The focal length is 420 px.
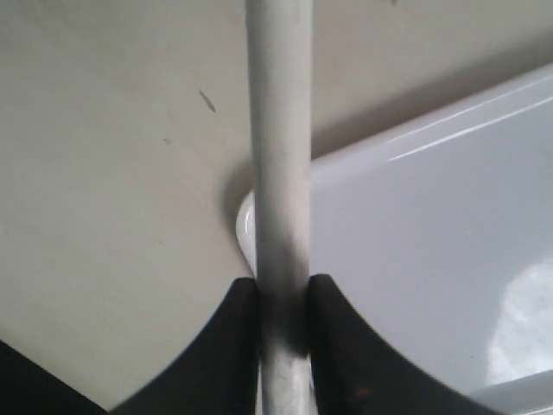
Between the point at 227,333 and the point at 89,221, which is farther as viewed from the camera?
the point at 89,221

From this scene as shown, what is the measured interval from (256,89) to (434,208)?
16.8 centimetres

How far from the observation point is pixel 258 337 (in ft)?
0.352

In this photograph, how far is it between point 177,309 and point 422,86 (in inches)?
7.57

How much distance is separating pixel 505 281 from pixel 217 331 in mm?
208

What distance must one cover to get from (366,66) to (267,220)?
14.6cm

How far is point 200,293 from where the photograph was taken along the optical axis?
261 millimetres

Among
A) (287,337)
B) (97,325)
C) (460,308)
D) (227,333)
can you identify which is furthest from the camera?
(97,325)

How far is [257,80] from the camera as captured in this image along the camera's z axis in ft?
0.307

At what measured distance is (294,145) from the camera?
96 mm

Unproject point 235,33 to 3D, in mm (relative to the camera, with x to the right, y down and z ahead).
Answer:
(-20, -81, 221)

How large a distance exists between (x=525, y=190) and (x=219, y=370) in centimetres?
20.9

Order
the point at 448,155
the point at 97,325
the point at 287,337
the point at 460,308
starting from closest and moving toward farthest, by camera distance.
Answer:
the point at 287,337
the point at 448,155
the point at 460,308
the point at 97,325

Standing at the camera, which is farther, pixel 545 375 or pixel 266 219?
pixel 545 375

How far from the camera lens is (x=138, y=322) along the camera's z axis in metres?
0.272

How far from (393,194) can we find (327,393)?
16.1 cm

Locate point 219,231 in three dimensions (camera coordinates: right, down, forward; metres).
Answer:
(-0.033, 0.023, 0.249)

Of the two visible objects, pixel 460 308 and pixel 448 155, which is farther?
pixel 460 308

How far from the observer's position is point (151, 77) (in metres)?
0.229

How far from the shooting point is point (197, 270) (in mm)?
257

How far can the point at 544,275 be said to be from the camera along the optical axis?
0.237 metres

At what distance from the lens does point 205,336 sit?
0.086m

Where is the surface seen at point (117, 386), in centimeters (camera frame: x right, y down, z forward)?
(-10.6, 13.1, 28.9)
